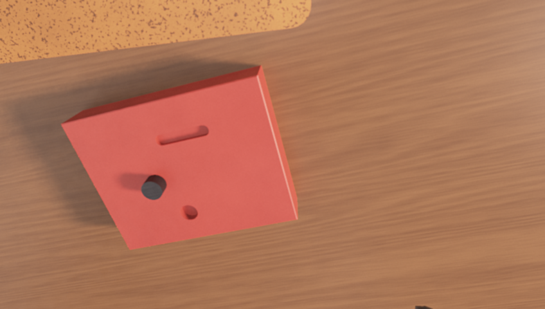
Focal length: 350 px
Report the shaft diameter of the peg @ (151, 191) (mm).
11
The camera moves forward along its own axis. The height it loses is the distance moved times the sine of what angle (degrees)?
64
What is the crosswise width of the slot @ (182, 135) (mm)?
6
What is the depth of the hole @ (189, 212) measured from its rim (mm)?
5
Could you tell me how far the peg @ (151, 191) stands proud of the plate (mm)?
8
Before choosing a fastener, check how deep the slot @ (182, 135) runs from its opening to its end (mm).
3
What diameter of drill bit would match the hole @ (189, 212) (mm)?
10
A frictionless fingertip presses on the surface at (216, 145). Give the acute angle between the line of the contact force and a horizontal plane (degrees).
90
